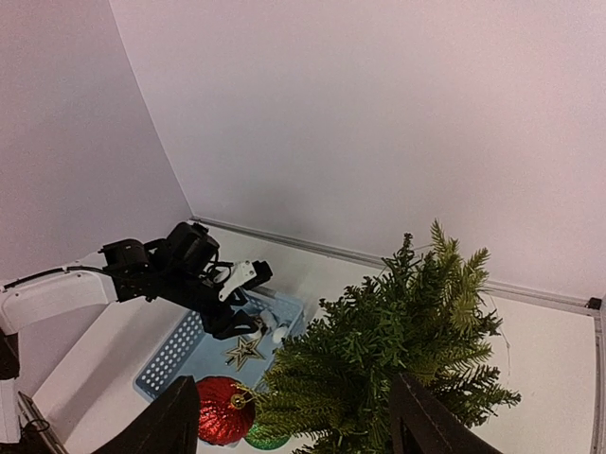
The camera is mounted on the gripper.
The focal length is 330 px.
Relative to the camera, pixel (307,402) sits at a depth of 0.189 m.
In the depth comparison of pixel (175,44) and pixel (517,338), the closer one is pixel (517,338).
Measured from the camera, pixel (35,197) sits behind pixel (168,437) by 0.485 m.
The vector from pixel (517,338) to pixel (35,197) has a length of 1.030 m.
